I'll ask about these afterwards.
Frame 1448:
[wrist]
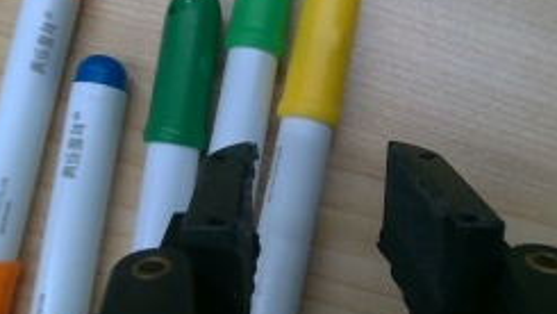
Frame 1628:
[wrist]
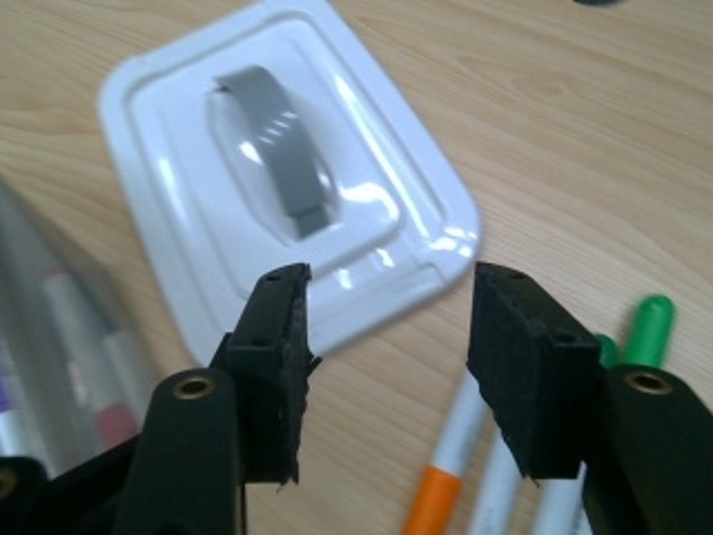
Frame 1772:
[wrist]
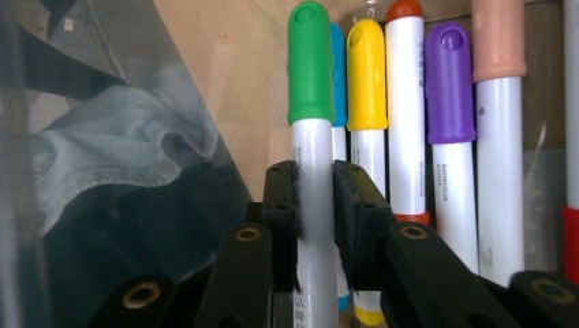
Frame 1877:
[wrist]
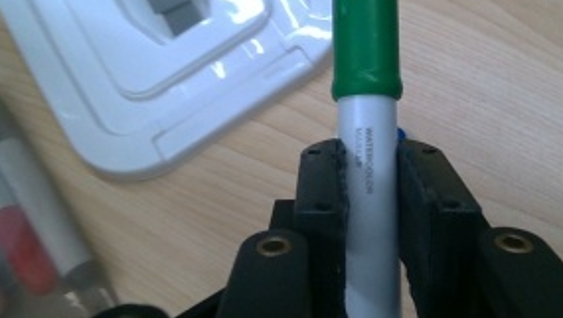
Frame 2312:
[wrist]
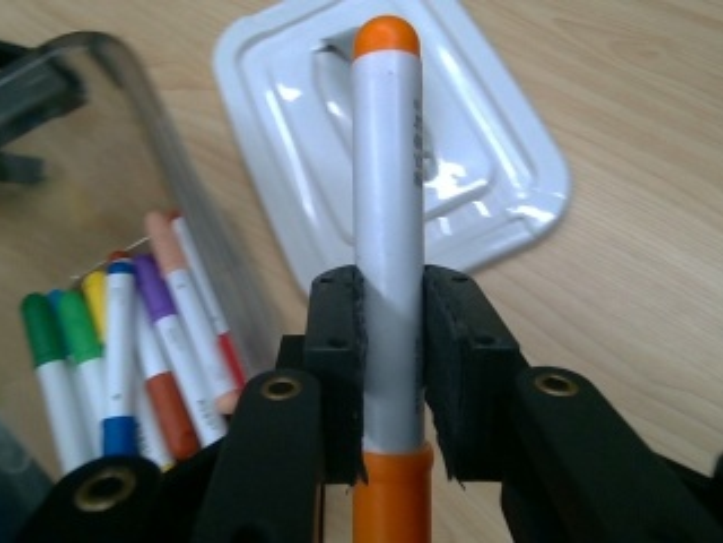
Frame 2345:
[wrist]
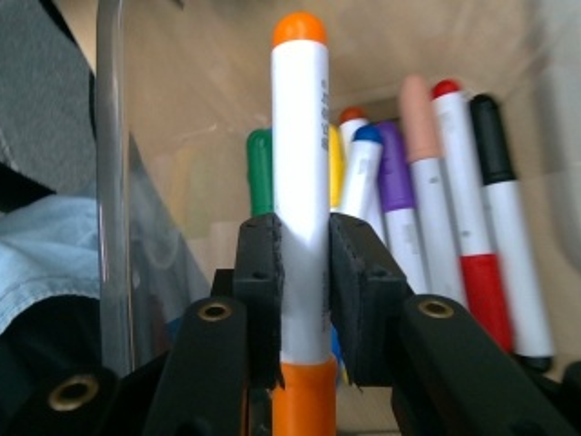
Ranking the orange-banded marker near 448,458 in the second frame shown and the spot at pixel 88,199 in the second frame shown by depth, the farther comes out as the spot at pixel 88,199 in the second frame shown.
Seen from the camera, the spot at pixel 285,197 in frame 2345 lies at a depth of 11 cm.
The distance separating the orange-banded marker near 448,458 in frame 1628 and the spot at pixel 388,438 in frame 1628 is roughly 3 cm.
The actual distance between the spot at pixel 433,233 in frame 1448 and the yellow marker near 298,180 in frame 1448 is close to 6 cm.
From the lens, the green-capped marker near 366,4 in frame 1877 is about 10 cm away.
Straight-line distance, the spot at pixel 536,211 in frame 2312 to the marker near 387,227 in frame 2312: 19 cm.
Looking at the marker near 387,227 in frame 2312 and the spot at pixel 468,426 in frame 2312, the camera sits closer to the spot at pixel 468,426 in frame 2312.
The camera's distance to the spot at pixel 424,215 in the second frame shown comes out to 26 cm.
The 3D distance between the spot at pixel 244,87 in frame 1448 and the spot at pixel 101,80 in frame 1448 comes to 4 cm.
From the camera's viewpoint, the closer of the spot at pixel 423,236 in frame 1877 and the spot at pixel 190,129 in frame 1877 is the spot at pixel 423,236 in frame 1877.
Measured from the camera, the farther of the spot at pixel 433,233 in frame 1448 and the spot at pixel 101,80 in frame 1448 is the spot at pixel 101,80 in frame 1448.
